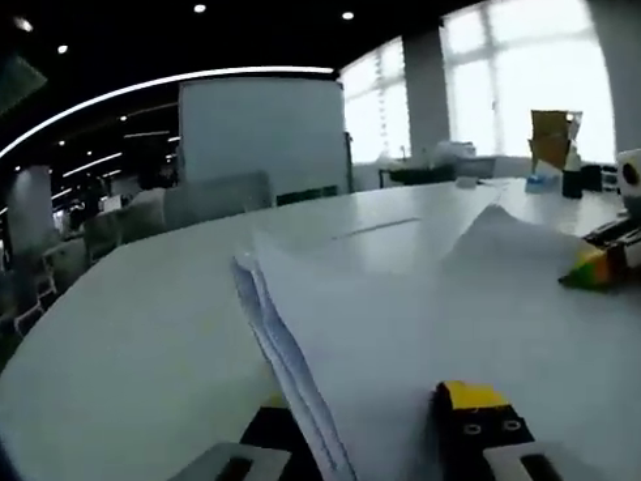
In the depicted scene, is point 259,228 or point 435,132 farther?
point 435,132

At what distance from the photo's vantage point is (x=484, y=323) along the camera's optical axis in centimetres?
15.2

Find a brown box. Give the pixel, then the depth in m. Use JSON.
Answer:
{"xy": [555, 141], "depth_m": 1.006}

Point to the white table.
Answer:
(120, 347)

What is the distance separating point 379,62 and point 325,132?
2.905 m

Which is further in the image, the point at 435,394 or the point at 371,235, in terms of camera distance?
the point at 371,235

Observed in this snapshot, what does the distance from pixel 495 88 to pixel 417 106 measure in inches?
42.71

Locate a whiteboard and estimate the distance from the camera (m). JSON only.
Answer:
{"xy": [257, 124], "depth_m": 1.201}

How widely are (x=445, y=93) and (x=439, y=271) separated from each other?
9.937 feet

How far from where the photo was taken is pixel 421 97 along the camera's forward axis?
2.820 metres

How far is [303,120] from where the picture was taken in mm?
1325

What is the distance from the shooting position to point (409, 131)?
123.34 inches

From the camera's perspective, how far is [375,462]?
76 millimetres

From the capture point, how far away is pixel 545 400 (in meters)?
0.078

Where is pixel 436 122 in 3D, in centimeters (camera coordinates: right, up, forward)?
(125.0, 136.9, 272.4)

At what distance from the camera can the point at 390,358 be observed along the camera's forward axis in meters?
0.140

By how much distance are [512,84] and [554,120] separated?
1244 millimetres

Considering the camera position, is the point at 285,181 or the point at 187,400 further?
the point at 285,181

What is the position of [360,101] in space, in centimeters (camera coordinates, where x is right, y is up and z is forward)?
(53.9, 218.6, 391.3)

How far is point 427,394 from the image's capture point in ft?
0.356
